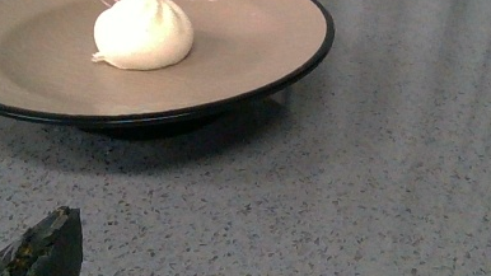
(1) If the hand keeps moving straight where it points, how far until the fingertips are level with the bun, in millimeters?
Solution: 192 millimeters
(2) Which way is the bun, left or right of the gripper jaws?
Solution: left
